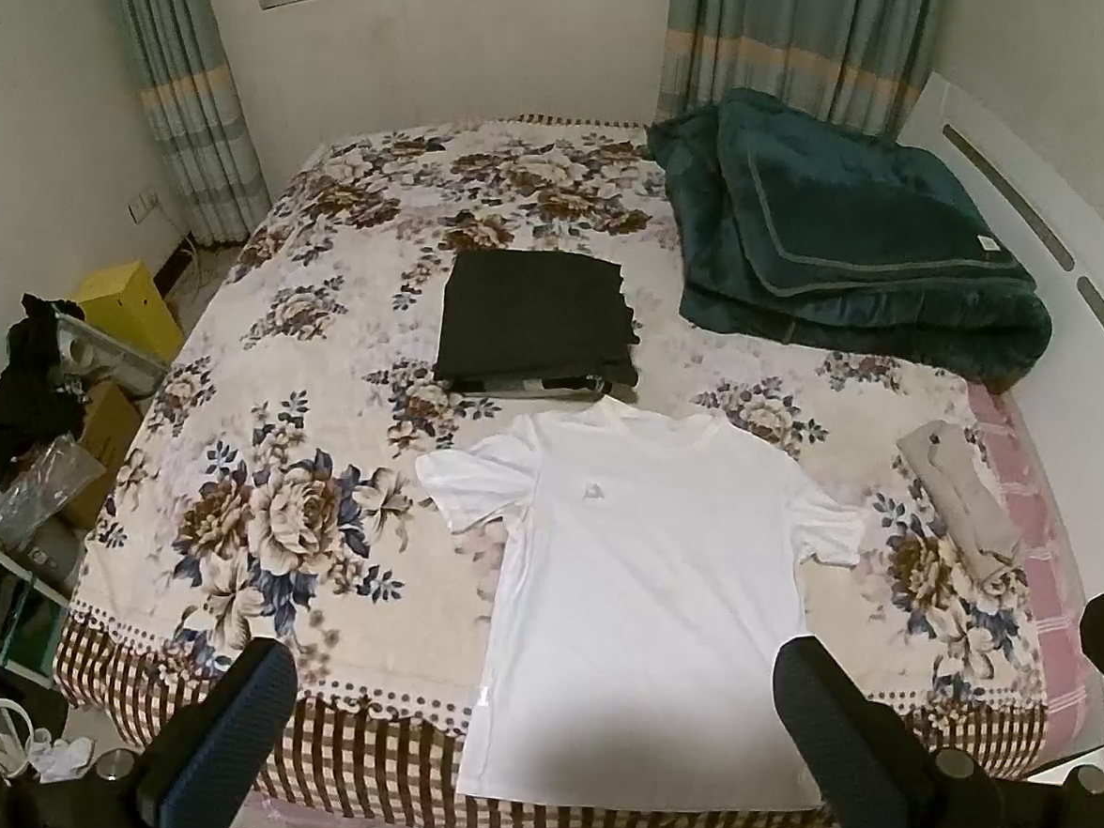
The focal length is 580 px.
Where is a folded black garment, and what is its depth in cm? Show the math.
Position in the image: (535, 324)
Edges: (441, 322), (635, 328)
Size in the image = √((635 - 441)² + (328 - 322)²) = 194 px
Physical size ≈ 30.8 cm
Depth = focal length · physical size / size in the image = 580 · 30.8 / 194 = 92.1 cm
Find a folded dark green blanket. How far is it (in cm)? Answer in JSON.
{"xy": [850, 249], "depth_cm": 84.7}
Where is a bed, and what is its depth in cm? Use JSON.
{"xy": [303, 493], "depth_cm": 84.0}
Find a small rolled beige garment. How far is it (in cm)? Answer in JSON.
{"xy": [962, 493], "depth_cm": 80.8}
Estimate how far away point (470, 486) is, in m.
0.84
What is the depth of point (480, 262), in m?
0.93
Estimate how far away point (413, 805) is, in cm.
62.3
